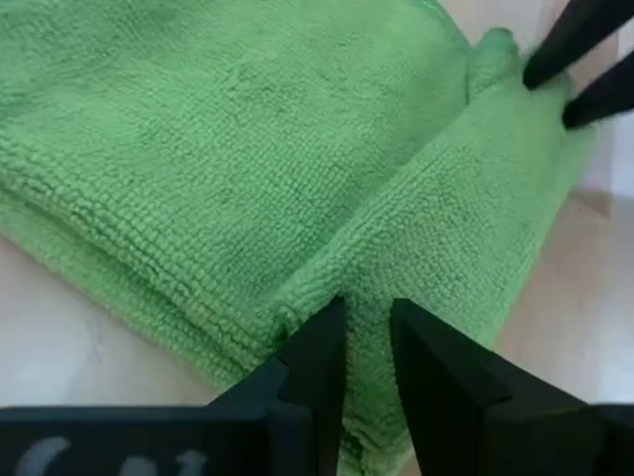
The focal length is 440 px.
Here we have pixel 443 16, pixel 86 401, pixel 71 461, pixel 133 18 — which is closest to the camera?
pixel 71 461

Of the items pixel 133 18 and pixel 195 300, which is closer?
pixel 195 300

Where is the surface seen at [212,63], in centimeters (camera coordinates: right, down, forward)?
(-3.3, -5.6, 14.1)

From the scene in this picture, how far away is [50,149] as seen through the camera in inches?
4.35

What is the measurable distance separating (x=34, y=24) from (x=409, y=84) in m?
0.119

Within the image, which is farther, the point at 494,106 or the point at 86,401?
the point at 494,106

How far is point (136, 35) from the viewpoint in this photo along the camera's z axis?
137mm

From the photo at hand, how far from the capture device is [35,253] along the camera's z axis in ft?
0.361

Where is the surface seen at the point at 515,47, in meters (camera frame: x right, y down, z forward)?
(0.081, -0.078, 0.176)

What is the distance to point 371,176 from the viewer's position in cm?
13.9

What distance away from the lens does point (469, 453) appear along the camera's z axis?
0.060 meters

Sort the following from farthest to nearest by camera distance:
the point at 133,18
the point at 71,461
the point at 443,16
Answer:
the point at 443,16
the point at 133,18
the point at 71,461

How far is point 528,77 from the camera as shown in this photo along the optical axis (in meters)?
0.166

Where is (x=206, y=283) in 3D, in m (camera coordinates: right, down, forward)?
(-0.028, 0.011, 0.109)

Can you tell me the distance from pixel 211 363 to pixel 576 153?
15.5cm

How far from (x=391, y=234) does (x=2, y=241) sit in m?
0.101

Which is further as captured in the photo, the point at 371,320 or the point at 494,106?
the point at 494,106

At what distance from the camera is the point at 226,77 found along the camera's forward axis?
0.458ft

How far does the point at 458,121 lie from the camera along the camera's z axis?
0.147 metres

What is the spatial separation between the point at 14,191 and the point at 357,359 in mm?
95

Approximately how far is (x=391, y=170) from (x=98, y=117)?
8.9 cm

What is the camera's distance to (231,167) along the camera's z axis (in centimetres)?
12.6

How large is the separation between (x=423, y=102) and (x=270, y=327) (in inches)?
3.99
